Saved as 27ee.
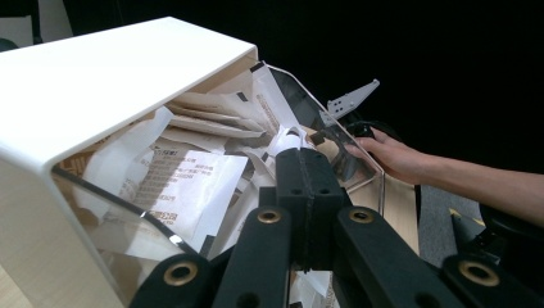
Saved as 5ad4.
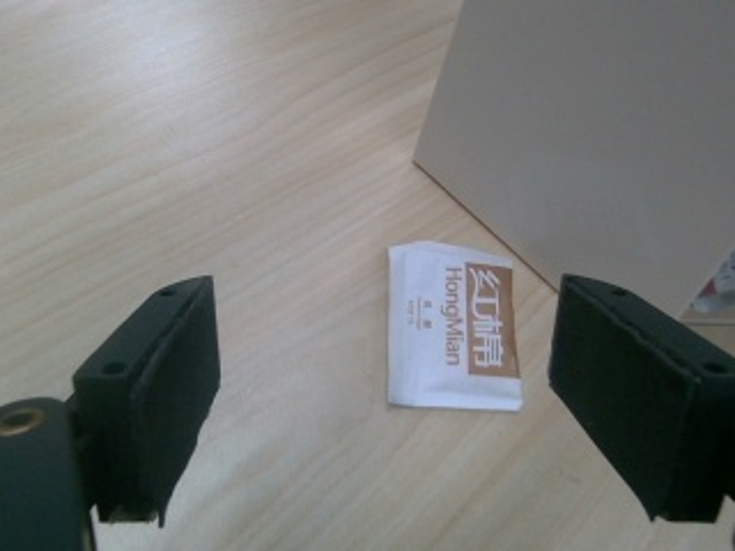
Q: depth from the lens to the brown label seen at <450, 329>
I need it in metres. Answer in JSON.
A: {"answer_m": 0.186}
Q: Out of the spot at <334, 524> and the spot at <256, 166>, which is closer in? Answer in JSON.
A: {"answer": "spot at <334, 524>"}
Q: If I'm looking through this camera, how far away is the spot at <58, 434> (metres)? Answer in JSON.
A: {"answer_m": 0.059}
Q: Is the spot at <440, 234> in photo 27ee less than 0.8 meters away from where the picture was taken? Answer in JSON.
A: {"answer": false}
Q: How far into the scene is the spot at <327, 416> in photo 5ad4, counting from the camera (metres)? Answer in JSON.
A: {"answer_m": 0.168}
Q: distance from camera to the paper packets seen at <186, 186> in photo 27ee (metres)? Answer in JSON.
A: {"answer_m": 0.113}
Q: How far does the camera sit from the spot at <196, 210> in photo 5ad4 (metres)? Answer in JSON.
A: {"answer_m": 0.199}
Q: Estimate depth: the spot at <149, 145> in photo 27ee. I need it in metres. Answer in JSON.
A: {"answer_m": 0.112}
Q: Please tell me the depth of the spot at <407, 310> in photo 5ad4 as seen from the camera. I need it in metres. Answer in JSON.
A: {"answer_m": 0.187}
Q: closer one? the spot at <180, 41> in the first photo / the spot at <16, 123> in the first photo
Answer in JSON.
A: {"answer": "spot at <16, 123> in the first photo"}
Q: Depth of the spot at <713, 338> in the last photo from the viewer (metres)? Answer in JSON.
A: {"answer_m": 0.208}
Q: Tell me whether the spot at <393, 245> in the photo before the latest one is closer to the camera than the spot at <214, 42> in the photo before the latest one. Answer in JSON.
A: {"answer": true}
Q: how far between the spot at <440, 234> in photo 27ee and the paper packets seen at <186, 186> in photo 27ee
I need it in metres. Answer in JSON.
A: {"answer_m": 1.485}
